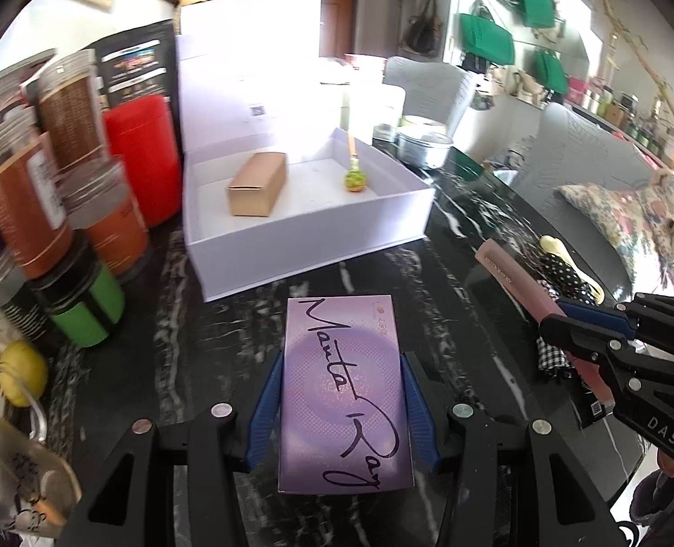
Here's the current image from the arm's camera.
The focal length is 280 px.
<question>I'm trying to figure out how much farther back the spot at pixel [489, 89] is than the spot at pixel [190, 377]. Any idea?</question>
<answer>about 133.4cm</answer>
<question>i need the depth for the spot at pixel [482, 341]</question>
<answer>about 19.5cm</answer>
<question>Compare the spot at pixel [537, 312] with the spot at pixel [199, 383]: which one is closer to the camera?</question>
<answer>the spot at pixel [537, 312]</answer>
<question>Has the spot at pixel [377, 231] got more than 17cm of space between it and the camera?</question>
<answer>yes</answer>
